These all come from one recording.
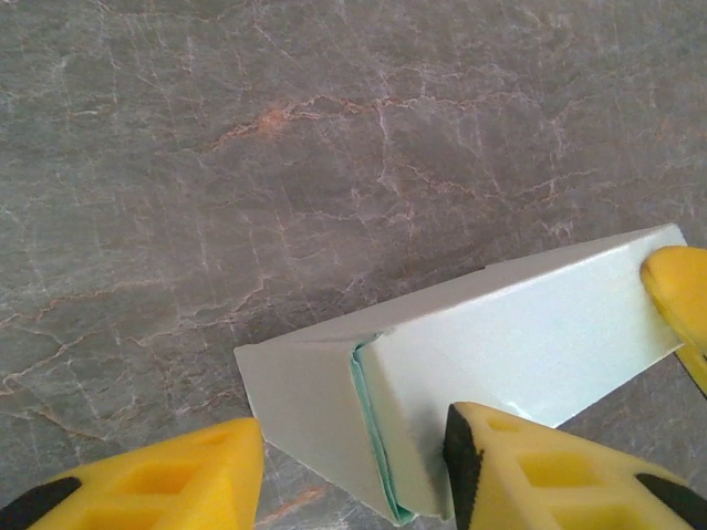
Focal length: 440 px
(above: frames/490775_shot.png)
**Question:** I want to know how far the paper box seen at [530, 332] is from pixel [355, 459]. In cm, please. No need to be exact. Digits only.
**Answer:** 6

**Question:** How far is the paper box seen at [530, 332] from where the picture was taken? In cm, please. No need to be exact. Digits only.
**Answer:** 12

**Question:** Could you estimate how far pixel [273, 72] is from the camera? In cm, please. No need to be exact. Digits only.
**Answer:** 20

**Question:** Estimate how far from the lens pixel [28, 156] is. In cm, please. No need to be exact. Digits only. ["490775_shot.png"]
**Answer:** 15

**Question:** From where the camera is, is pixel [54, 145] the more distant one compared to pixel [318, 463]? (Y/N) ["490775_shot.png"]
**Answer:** Y

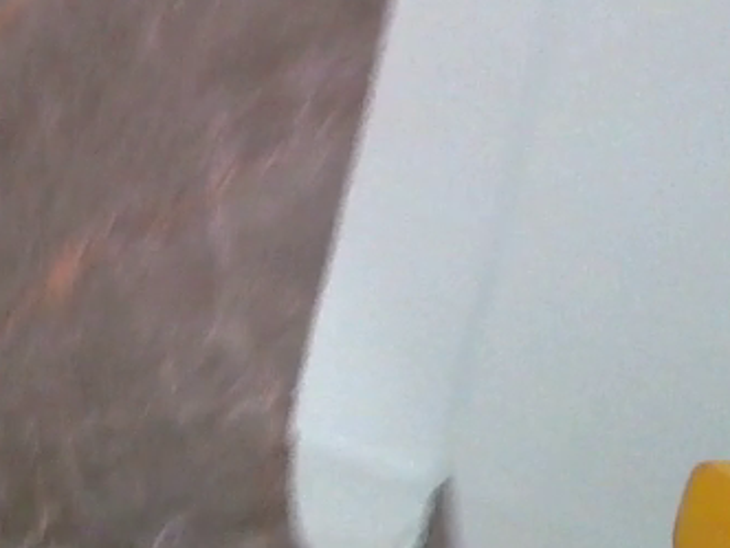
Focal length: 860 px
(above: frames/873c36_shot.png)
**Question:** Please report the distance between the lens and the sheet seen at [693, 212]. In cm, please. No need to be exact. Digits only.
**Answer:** 19

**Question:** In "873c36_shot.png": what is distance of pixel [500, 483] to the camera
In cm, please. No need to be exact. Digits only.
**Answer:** 20

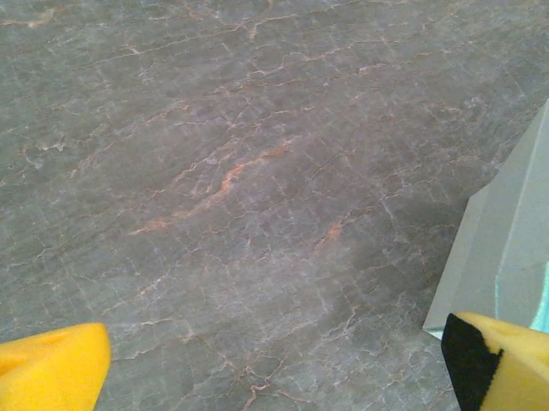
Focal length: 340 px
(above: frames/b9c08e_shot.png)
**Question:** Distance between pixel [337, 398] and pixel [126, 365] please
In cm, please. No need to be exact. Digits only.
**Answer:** 17

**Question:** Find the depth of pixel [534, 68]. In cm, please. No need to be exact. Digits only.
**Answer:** 44

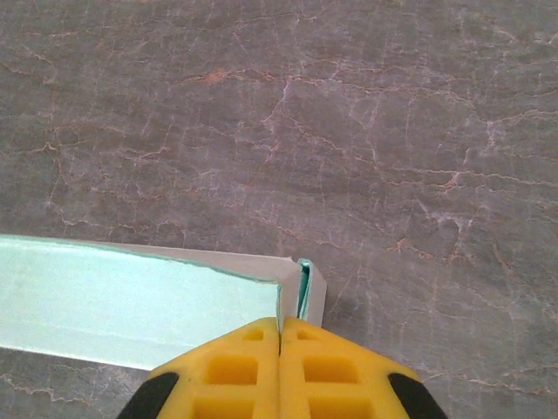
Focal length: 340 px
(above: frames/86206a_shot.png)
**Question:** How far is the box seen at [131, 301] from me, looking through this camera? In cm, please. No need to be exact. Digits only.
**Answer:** 12

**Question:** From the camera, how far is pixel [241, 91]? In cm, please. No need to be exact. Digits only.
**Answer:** 27

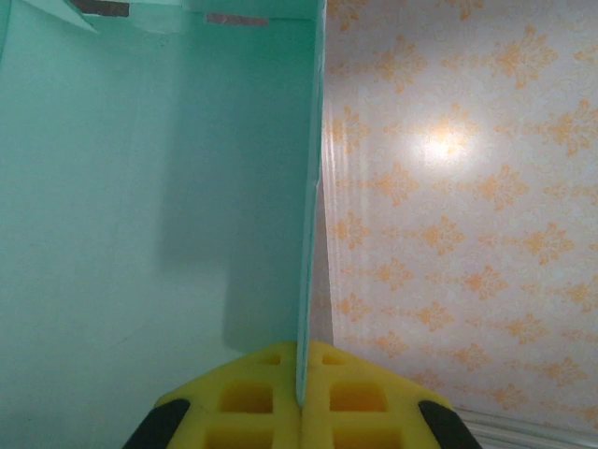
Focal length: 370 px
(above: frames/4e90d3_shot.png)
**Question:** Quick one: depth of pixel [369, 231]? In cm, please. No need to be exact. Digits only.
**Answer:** 52

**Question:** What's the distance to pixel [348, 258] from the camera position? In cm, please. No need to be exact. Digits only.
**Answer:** 55

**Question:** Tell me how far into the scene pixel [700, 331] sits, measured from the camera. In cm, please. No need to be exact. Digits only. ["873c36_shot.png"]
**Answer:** 18

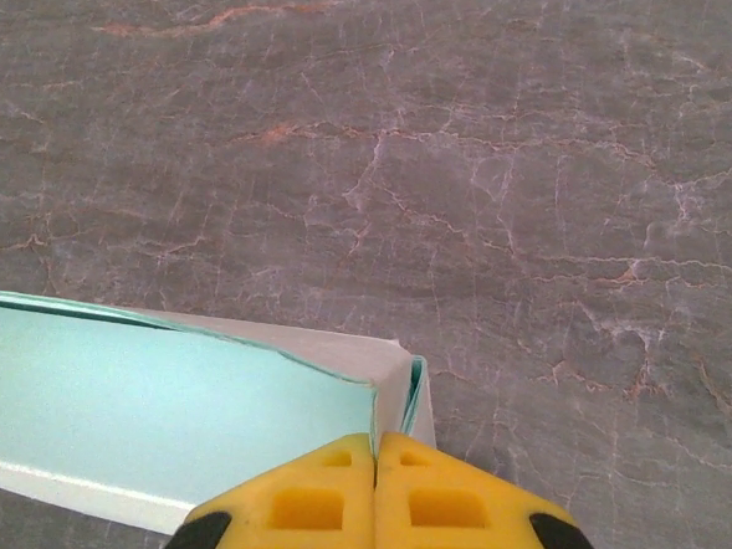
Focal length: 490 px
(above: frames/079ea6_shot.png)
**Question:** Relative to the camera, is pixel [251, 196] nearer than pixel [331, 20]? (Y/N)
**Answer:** Y

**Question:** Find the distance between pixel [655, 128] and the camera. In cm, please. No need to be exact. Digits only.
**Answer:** 23

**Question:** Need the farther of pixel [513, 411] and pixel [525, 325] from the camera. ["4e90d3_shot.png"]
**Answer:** pixel [513, 411]

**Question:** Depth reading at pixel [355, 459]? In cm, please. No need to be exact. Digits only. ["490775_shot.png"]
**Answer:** 11

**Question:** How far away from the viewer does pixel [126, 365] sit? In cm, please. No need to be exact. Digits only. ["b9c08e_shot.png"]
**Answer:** 26

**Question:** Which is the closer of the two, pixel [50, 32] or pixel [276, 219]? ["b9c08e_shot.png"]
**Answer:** pixel [276, 219]

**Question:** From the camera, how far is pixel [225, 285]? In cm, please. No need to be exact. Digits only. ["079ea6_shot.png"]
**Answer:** 24

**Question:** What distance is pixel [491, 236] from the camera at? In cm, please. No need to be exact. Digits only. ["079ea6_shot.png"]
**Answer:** 23

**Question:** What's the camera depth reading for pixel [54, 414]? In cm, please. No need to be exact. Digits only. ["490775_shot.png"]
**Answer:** 15

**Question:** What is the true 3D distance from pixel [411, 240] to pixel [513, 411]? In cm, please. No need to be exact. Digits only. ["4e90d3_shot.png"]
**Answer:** 36

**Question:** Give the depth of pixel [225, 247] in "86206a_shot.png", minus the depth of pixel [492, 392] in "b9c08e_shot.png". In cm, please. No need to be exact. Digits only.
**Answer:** 16

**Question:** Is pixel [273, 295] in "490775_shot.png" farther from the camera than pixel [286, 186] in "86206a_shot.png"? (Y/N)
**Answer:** N

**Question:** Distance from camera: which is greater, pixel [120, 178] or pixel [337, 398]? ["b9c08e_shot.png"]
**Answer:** pixel [120, 178]

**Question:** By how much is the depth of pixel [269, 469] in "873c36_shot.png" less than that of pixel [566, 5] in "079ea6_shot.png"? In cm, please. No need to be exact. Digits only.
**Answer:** 5

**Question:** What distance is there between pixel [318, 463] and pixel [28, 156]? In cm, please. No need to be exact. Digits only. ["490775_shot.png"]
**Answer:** 15

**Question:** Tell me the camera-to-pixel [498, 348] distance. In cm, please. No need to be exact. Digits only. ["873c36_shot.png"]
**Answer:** 20

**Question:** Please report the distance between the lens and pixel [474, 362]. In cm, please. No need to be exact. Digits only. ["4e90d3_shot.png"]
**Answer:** 57

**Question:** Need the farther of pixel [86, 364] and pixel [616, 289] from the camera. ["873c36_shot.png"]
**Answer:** pixel [86, 364]

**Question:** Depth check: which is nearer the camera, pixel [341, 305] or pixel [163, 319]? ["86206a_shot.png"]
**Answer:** pixel [163, 319]

